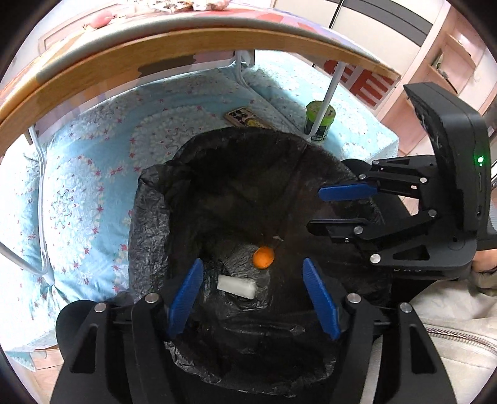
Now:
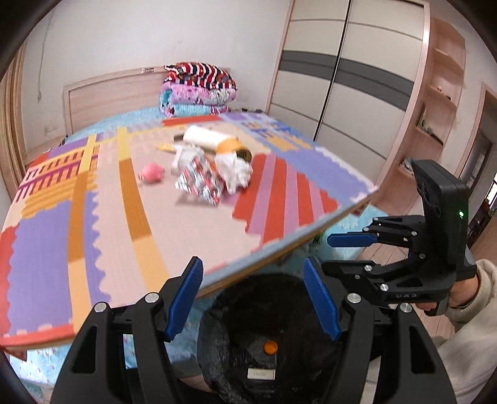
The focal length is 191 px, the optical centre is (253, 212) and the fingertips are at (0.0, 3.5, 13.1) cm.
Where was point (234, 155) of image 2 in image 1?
out of view
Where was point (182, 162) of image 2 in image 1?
[139, 6]
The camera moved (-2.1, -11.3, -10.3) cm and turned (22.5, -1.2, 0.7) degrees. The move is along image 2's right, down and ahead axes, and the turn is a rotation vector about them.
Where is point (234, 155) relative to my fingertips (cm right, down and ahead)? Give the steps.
Same point in image 1: out of view, so can't triangulate
Depth ~ 26.4 cm
Right of the camera ~ -2.8 cm
Down from the camera ~ -8.2 cm
From the fingertips = (right, down, depth) - fingertips = (-2.8, -8.2, 26.4) - (0.0, 3.5, 13.1) = (-2.8, -11.7, 13.3) cm
Is that point where the fingertips would close? no
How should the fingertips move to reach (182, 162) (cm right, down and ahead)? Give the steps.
Same point in image 1: (139, 6)
Lens distortion: too large to triangulate
Depth ~ 27.1 cm
Right of the camera ~ -10.9 cm
Down from the camera ~ -7.7 cm
From the fingertips = (right, down, depth) - fingertips = (-10.9, -7.7, 27.1) - (0.0, 3.5, 13.1) = (-10.9, -11.2, 14.0) cm
Is that point where the fingertips would close? no
